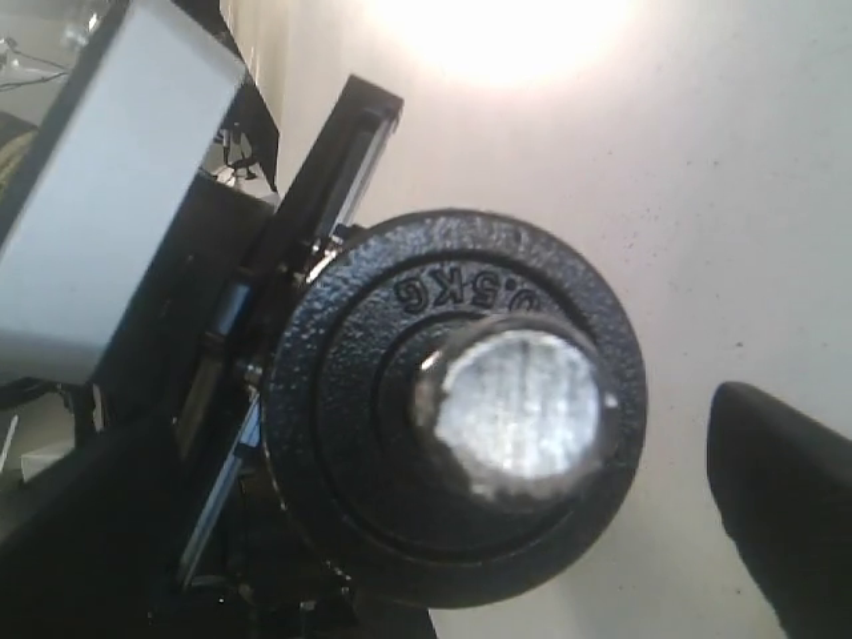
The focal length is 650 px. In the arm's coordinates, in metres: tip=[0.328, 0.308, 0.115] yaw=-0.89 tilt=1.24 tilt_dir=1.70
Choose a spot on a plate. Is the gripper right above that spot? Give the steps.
Plate: at (360, 373)
Where the gripper would land: (842, 461)
Error right in the picture ~ 0.013 m (as if seen from straight overhead; perspective puts the point's pixel left of the landing spot)
Error up in the picture ~ 0.016 m
Picture right, in the arm's axes = (cos(yaw), sin(yaw)) = (cos(-0.89), sin(-0.89)) = (0.629, -0.777)
Picture up, in the arm's axes = (-sin(yaw), cos(yaw)) = (0.777, 0.629)
Move = error right * picture right + error up * picture up = 0.013 * (0.629, -0.777) + 0.016 * (0.777, 0.629) = (0.021, 0.000) m
New position = tip + move = (0.328, 0.308) + (0.021, 0.000) = (0.349, 0.308) m
Length of the move = sqrt(0.021**2 + 0.000**2) = 0.021 m
Lined up (within 0.02 m)? 0.021 >= 0.02, so no
